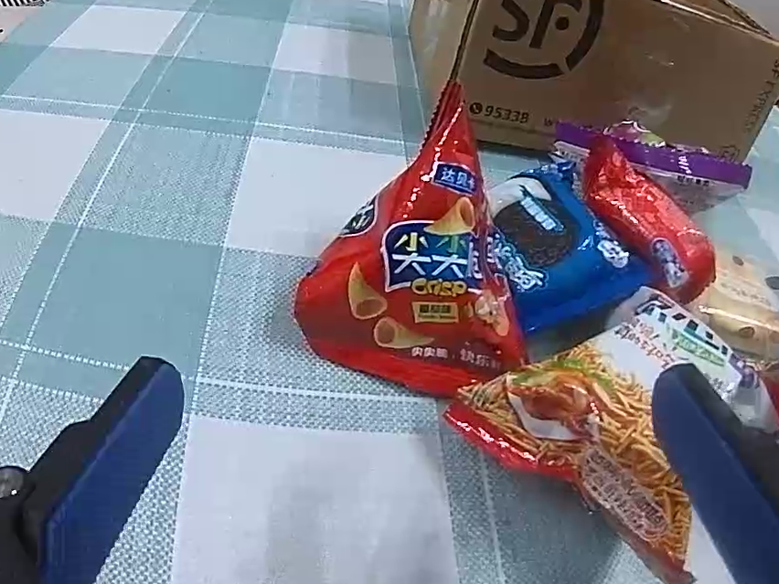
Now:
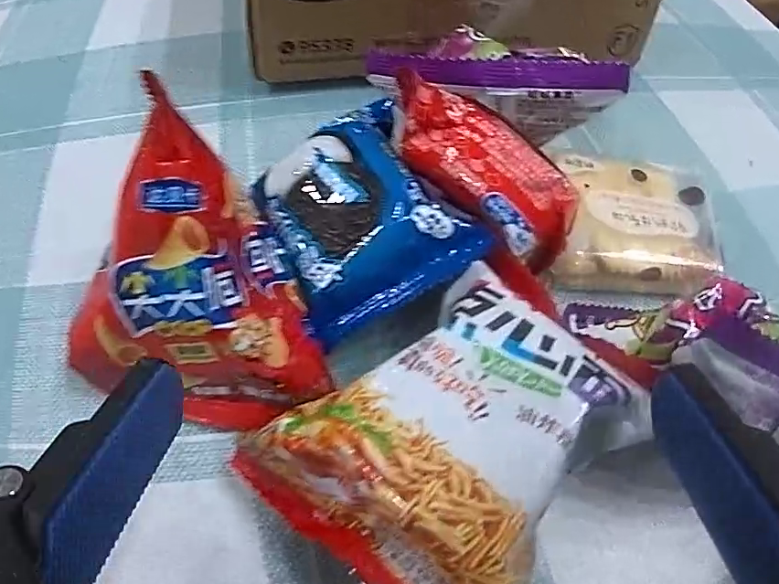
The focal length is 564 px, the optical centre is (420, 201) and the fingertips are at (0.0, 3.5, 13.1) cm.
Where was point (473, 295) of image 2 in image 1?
[654, 300]
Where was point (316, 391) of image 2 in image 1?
[523, 364]
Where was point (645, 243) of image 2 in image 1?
[743, 309]
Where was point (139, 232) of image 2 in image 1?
[424, 201]
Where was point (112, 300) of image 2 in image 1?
[382, 253]
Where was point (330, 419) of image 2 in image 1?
[563, 370]
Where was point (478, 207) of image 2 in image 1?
[646, 249]
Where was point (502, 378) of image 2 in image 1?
[686, 350]
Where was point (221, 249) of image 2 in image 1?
[477, 233]
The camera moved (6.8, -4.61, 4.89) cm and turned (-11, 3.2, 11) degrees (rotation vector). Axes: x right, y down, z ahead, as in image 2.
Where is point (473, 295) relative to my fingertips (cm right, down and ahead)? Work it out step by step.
Match in image 1: (654, 300)
Lens distortion: too large to triangulate
Depth ≈ 16.4 cm
Right of the camera = (x − centre x) × depth / focal length = (473 − 420) × 16.4 / 564 = 1.5 cm
Down from the camera = (y − centre y) × depth / focal length = (295 − 201) × 16.4 / 564 = 2.7 cm
Offset = (right, down, depth) − fingertips = (1.5, 2.7, 16.4) − (0.0, 3.5, 13.1) = (1.5, -0.8, 3.3) cm
Between the fingers? no
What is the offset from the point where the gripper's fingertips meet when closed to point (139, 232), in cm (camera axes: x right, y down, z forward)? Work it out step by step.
Match in image 1: (424, 201)
Lens distortion: too large to triangulate
Depth ≈ 14.6 cm
Right of the camera ≈ -8.0 cm
Down from the camera ≈ 0.9 cm
Offset = (right, down, depth) − fingertips = (-8.0, 0.9, 14.6) − (0.0, 3.5, 13.1) = (-8.0, -2.6, 1.5) cm
Between the fingers? no
